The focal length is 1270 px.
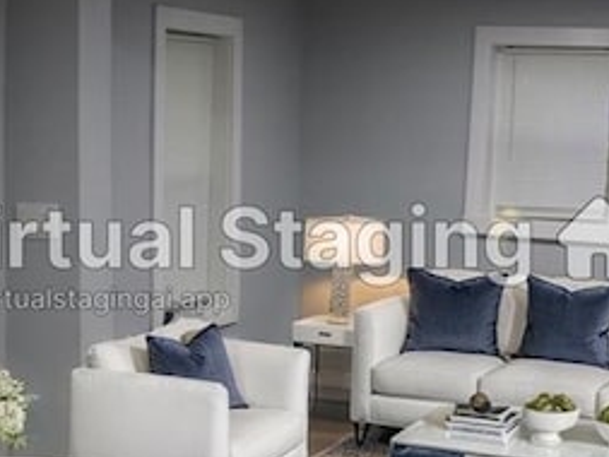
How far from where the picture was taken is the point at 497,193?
7001 millimetres

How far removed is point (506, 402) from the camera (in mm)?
5812

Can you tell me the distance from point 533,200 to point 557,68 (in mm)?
721

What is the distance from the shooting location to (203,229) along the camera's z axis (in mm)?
6633

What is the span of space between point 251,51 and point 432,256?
1521 millimetres

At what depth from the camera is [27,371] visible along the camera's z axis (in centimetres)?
501

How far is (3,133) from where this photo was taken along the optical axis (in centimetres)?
495

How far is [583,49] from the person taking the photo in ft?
22.0

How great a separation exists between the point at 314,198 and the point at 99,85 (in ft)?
8.83

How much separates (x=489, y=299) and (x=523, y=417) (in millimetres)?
1471

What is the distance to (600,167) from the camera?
675cm

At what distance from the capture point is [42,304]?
4940 mm

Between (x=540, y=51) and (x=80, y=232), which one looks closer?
(x=80, y=232)

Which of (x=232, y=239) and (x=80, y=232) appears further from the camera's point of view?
(x=232, y=239)

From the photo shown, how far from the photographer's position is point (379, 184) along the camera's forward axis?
725 cm

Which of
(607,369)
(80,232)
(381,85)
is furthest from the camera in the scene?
(381,85)

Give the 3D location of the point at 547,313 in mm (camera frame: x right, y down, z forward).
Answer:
(1184, 417, 6175)

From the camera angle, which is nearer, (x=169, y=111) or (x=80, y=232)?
(x=80, y=232)

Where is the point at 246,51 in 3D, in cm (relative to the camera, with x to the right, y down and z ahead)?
(-30, -93, 667)

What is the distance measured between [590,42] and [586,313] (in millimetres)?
1501

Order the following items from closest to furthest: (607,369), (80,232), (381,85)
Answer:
(80,232) < (607,369) < (381,85)

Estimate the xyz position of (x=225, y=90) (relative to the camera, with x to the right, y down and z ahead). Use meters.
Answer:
(-0.41, -0.72, 6.59)

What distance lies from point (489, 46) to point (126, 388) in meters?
3.57
